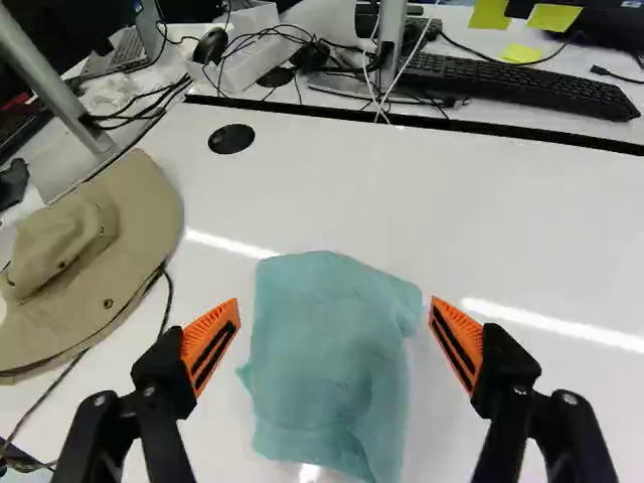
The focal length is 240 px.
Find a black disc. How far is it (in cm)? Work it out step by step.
Pixel: (231, 138)
Edges: (208, 138), (254, 138)
Size in pixels = 254 - 208 = 46 px
Actual size ~ 8.6 cm
Distance = focal length * actual size / size in pixels = 240 * 8.6 / 46 = 44.9 cm
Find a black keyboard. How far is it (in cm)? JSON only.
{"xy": [528, 86], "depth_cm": 42.8}
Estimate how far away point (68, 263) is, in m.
0.263
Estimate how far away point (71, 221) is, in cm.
26.4
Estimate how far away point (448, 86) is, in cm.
45.4
